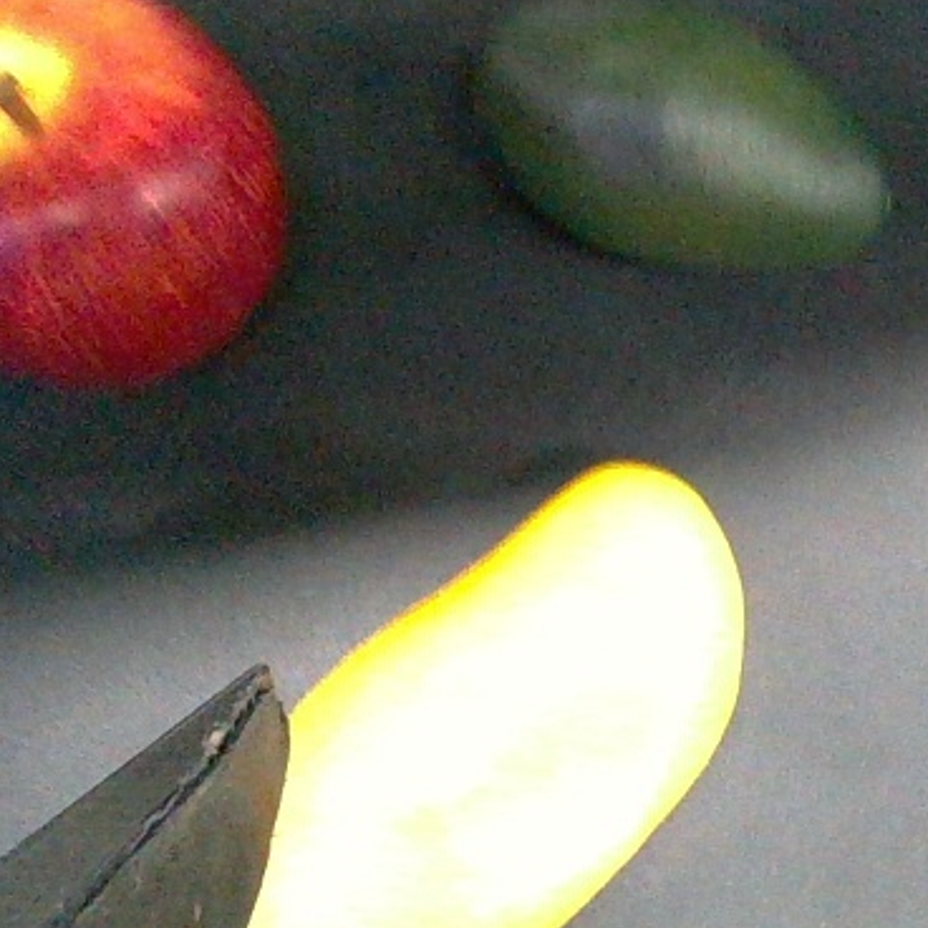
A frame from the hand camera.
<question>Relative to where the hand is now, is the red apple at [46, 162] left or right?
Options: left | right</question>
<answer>left</answer>
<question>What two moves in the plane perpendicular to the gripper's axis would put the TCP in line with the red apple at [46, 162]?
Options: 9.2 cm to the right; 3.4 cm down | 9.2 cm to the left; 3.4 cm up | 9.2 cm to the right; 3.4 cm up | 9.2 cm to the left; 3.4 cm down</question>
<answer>9.2 cm to the left; 3.4 cm up</answer>
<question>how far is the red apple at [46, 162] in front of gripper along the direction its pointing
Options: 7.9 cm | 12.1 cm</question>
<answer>7.9 cm</answer>
